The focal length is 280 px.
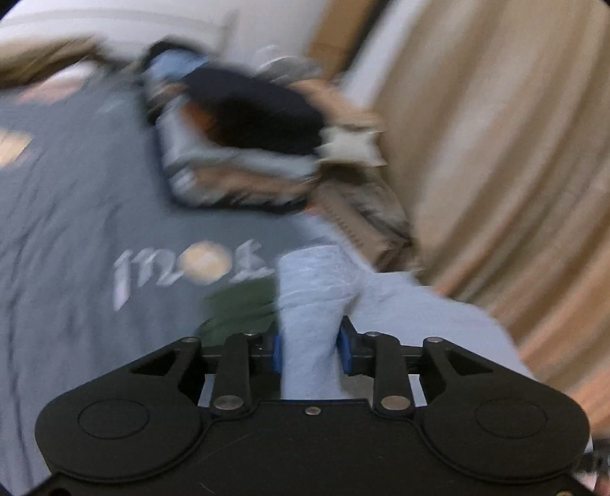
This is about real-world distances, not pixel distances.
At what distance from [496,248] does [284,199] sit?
696 millimetres

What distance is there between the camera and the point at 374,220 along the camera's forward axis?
3.276 feet

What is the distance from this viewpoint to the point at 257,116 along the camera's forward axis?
1.238 ft

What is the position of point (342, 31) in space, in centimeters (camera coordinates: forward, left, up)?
(115.3, -15.7, 114.0)

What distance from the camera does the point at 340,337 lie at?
11.6 centimetres

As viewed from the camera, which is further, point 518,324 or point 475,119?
point 475,119

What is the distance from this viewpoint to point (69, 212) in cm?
24.6

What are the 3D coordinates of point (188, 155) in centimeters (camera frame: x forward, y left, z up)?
(35.5, 17.2, 13.3)

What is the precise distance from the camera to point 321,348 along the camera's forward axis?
0.110 m

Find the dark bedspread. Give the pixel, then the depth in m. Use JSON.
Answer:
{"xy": [76, 229], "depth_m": 0.236}

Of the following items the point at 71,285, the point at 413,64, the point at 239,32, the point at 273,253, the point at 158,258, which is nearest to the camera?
the point at 71,285

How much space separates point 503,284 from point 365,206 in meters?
0.564

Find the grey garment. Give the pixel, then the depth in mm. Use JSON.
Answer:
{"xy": [317, 305], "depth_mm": 116}

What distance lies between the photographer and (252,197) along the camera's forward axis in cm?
41.7

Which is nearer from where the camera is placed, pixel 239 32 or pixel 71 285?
pixel 71 285

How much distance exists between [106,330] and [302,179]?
1.181ft

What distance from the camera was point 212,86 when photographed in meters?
0.351

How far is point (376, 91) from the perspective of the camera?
1.150 meters

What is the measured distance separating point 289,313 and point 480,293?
2.865 ft
